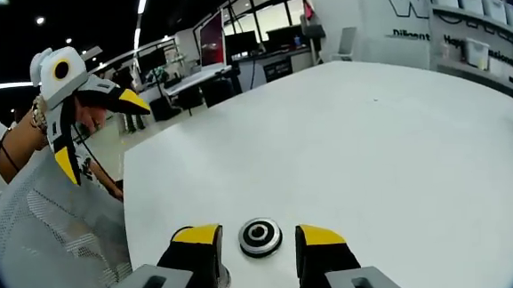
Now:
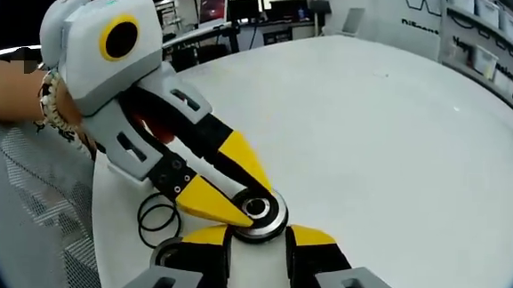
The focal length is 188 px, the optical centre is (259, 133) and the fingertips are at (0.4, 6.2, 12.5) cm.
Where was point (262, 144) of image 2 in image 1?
[269, 180]
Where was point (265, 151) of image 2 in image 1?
[269, 187]
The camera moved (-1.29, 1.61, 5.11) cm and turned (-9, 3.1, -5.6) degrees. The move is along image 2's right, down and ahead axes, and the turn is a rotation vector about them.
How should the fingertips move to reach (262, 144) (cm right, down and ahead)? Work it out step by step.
Same point in image 1: (269, 180)
Lens distortion: small
Corrected for the turn = (269, 180) rotated by (9, -3.1, 5.6) degrees = (256, 150)
Parallax in x = 256 - 262 = -6 px, too small to triangulate
Depth ≈ 20.7 cm
Right of the camera = (x - centre x) × depth / focal length = (262 - 259) × 20.7 / 188 = 0.3 cm
Down from the camera = (y - centre y) × depth / focal length = (144 - 133) × 20.7 / 188 = 1.2 cm
Offset = (right, down, depth) - fingertips = (0.3, 1.2, 20.7) - (0.4, 6.2, 12.5) = (-0.1, -5.0, 8.2) cm
Between the fingers? no
